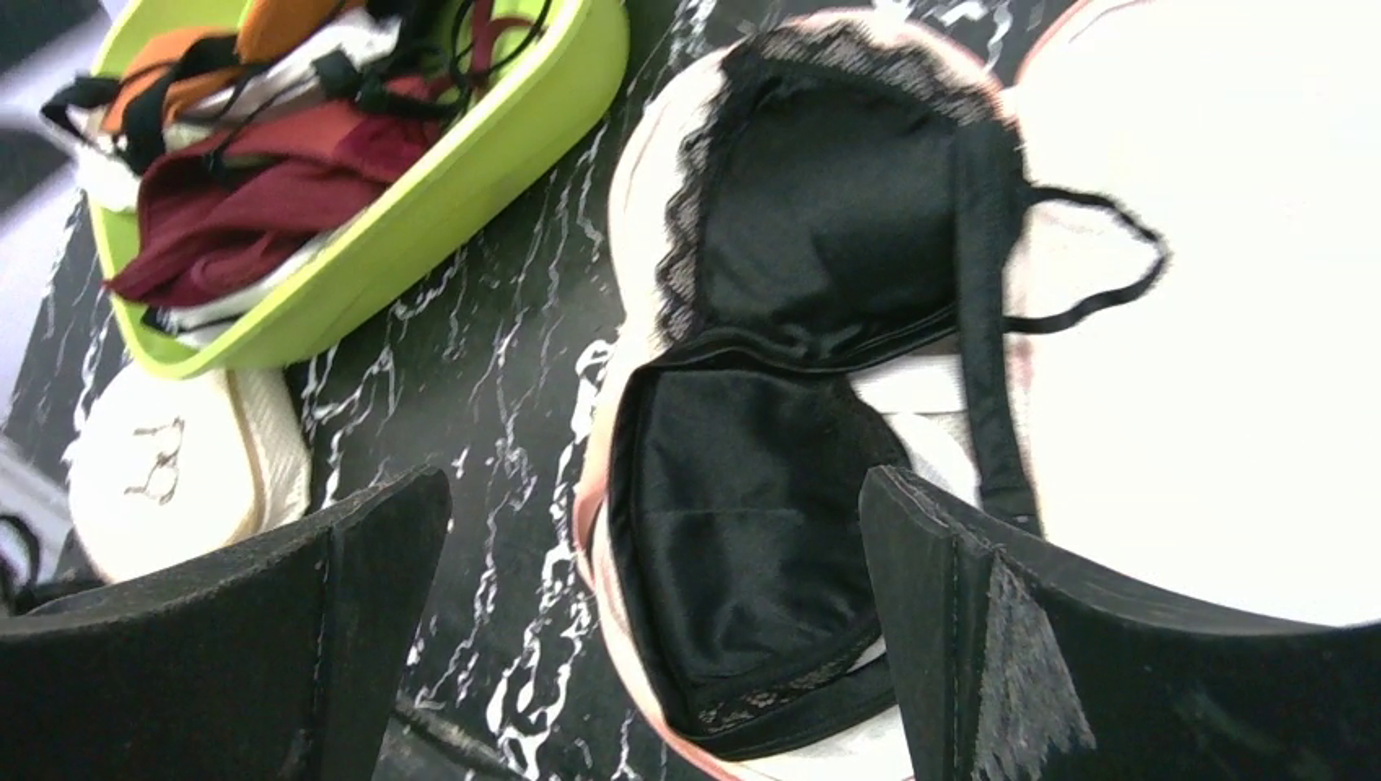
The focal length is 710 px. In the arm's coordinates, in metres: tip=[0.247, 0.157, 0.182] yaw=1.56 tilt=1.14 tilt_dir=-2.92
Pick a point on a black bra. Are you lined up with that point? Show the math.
Black bra: at (846, 212)
Going straight down, the gripper lands at: (824, 508)
Error right in the picture ≈ 0.021 m
Error up in the picture ≈ 0.108 m
Picture right, in the arm's axes = (cos(yaw), sin(yaw)) = (cos(1.56), sin(1.56)) = (0.011, 1.000)
Picture up, in the arm's axes = (-sin(yaw), cos(yaw)) = (-1.000, 0.011)
Move = error right * picture right + error up * picture up = 0.021 * (0.011, 1.000) + 0.108 * (-1.000, 0.011) = (-0.108, 0.022) m
New position = tip + move = (0.247, 0.157) + (-0.108, 0.022) = (0.139, 0.179) m
Distance to move = sqrt((-0.108)^2 + 0.022^2) = 0.110 m
Lined up (within 0.02 m)? 0.110 >= 0.02, so no
